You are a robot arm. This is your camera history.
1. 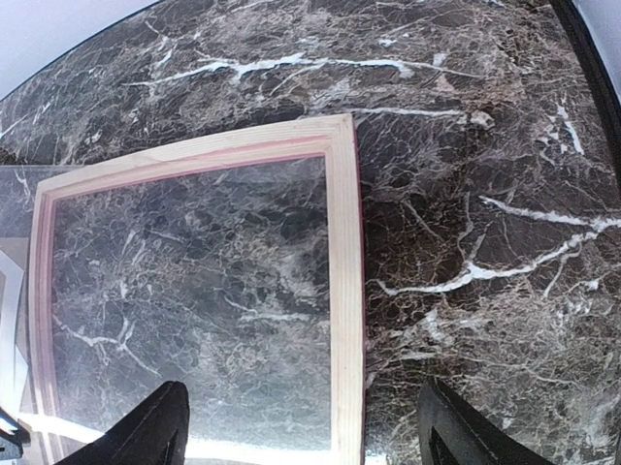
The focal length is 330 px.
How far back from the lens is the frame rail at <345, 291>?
18.1 cm
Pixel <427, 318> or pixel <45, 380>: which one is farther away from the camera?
pixel <45, 380>
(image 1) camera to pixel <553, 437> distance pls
14.8 cm
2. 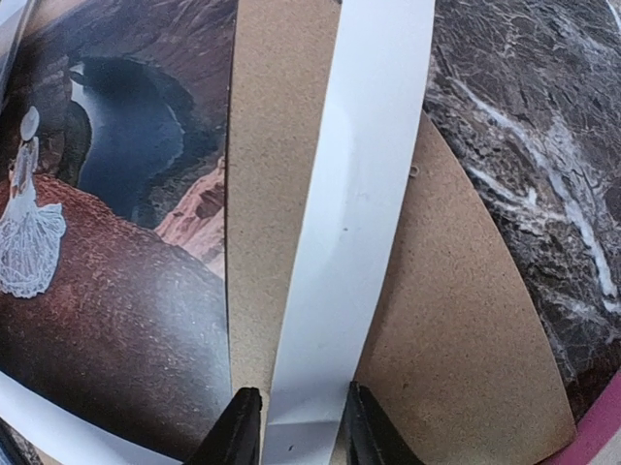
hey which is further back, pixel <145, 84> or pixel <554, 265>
pixel <145, 84>
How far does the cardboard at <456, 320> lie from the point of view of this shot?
8.9 cm
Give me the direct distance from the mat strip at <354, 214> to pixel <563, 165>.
7.3 cm
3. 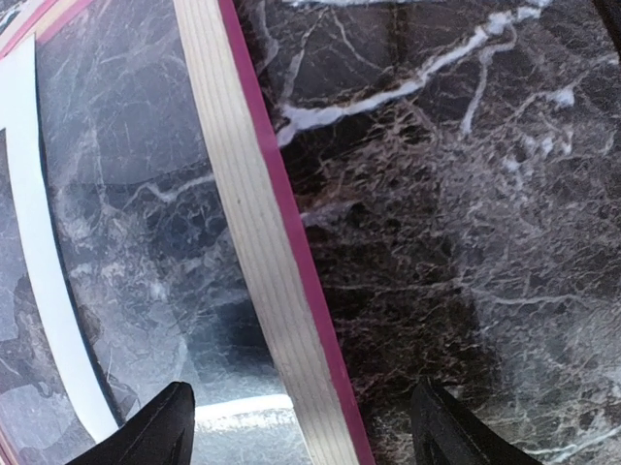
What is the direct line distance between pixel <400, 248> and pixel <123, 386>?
13.3 cm
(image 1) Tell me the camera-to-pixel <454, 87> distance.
20.1 cm
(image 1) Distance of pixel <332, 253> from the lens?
19.6 cm
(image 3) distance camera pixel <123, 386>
12.7 cm
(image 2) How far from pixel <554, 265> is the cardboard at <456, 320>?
3.8 cm
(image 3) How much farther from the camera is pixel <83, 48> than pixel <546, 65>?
4.1 cm
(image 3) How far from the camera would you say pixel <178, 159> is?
11.1 cm
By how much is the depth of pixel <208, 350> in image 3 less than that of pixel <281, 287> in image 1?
10.0 cm
